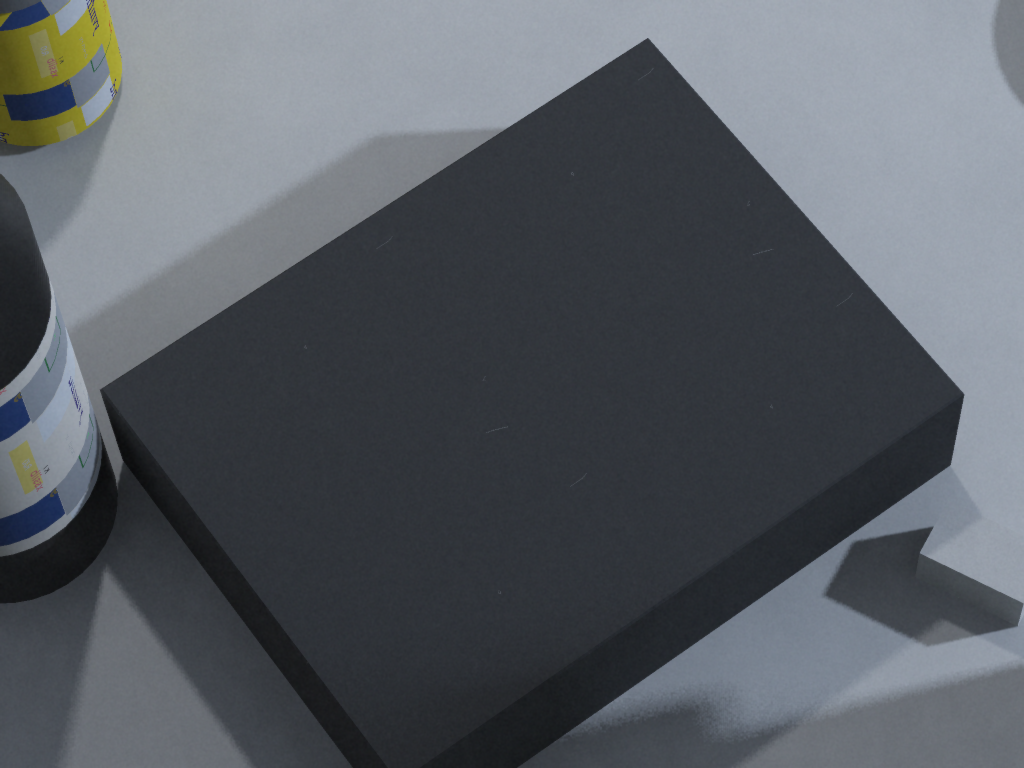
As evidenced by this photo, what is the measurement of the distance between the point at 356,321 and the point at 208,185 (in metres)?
0.122

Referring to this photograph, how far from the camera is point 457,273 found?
116.3 cm

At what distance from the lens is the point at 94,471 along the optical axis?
1.148m

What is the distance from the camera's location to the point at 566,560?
111.4 centimetres

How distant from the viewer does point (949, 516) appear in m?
1.157

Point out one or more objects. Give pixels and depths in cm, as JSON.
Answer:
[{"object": "box", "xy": [534, 426], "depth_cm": 113.6}]

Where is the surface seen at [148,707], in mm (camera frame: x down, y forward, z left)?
(111, 1158, 125)

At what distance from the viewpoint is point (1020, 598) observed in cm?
114.3

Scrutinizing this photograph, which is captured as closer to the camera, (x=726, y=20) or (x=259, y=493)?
(x=259, y=493)

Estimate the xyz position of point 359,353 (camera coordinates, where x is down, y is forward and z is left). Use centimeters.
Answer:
(-1.0, 115.1, 5.2)

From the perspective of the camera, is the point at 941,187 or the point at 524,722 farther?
the point at 941,187

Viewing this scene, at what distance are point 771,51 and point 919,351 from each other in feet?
0.567

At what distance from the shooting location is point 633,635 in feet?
3.652

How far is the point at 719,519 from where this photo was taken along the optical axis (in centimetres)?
111.8

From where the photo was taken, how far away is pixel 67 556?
3.817 feet

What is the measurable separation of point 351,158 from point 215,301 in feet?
0.251

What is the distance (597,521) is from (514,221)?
0.387ft
